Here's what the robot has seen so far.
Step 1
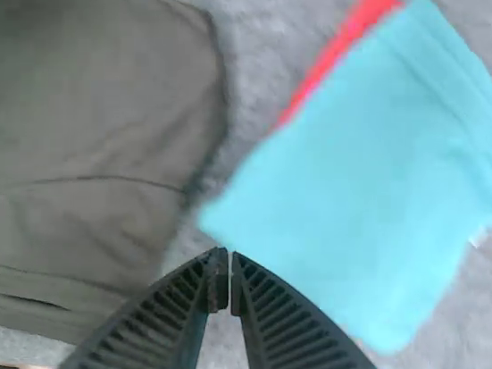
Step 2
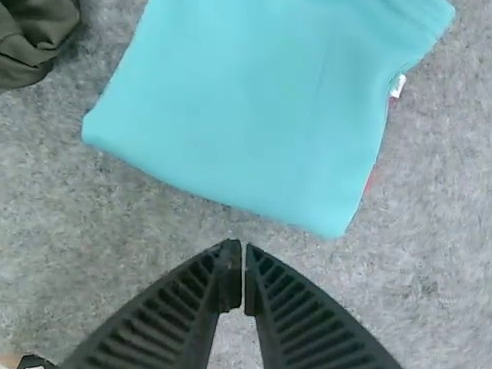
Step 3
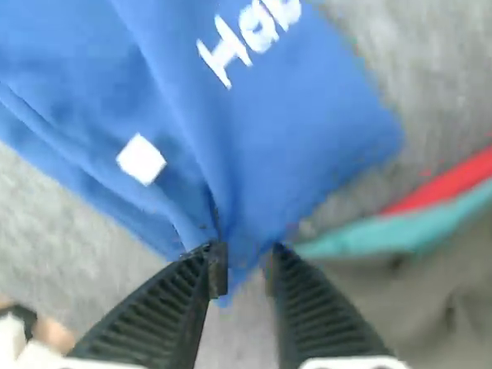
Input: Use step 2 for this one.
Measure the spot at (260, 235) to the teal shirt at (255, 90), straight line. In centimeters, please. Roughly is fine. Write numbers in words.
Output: Ten centimetres.
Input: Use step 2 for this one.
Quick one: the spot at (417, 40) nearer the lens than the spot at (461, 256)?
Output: Yes.
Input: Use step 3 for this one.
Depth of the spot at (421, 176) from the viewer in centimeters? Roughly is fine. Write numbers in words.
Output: Twenty-one centimetres.
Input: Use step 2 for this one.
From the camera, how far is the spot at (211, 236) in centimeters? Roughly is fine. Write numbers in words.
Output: Twenty-eight centimetres.
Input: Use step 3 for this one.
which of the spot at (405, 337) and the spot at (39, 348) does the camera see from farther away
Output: The spot at (39, 348).
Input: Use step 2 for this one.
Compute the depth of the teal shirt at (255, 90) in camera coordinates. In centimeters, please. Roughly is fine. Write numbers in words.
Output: Twenty-three centimetres.
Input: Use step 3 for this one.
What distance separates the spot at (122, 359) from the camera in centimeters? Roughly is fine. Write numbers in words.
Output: Eight centimetres.
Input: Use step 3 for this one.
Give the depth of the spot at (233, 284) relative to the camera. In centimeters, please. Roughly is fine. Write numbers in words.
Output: Twenty-two centimetres.
